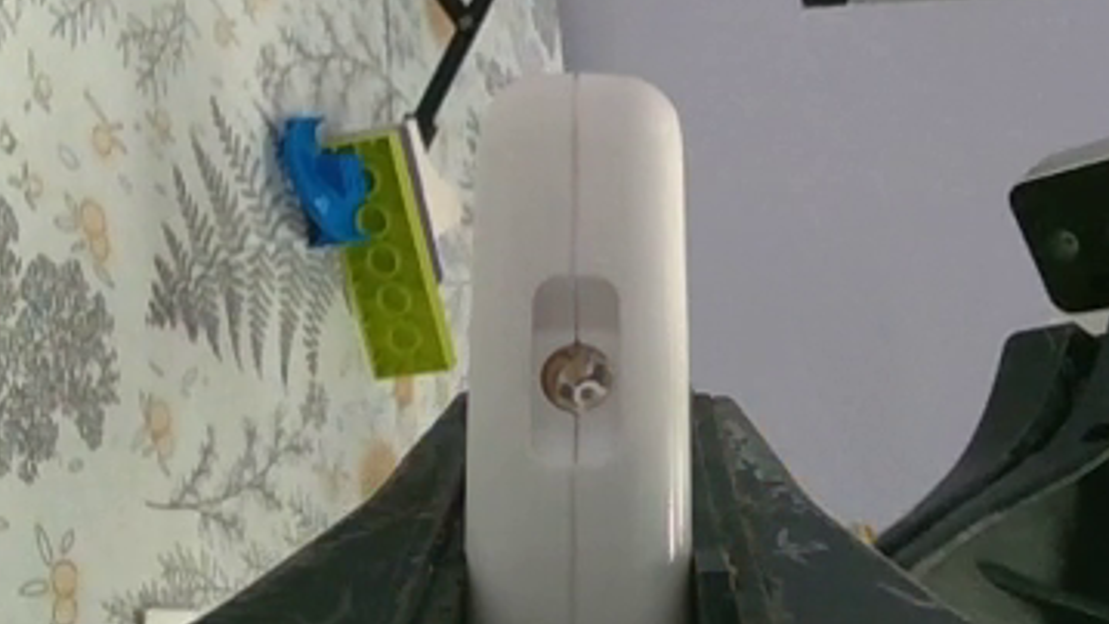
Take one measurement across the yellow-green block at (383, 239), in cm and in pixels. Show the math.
Physical size ≈ 9.6 cm
Edge pixels: (361, 137), (413, 375)
Size in the image = √((413 − 361)² + (375 − 137)²) = 244 px
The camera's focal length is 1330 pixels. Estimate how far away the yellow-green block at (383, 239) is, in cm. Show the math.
Depth = focal length × physical size ÷ size in the image = 1330 × 9.6 ÷ 244 = 52.3 cm
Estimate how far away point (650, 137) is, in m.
0.105
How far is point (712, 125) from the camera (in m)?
0.913
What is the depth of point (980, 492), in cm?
28.5
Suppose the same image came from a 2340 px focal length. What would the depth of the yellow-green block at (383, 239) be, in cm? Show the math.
Depth = focal length × physical size ÷ size in the image = 2340 × 9.6 ÷ 244 = 92.1 cm
